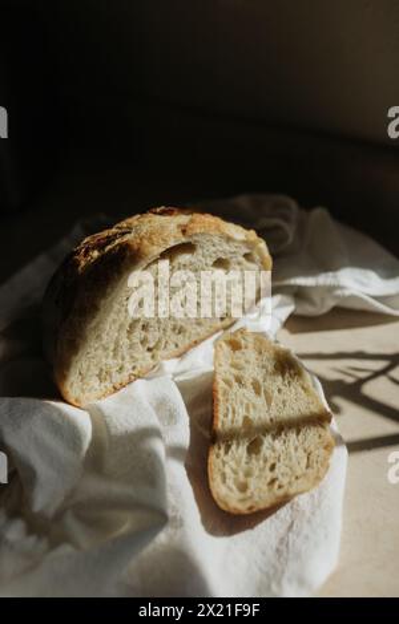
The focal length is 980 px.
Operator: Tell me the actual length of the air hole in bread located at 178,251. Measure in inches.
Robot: 1.3 in
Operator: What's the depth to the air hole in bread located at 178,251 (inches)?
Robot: 32.7 in
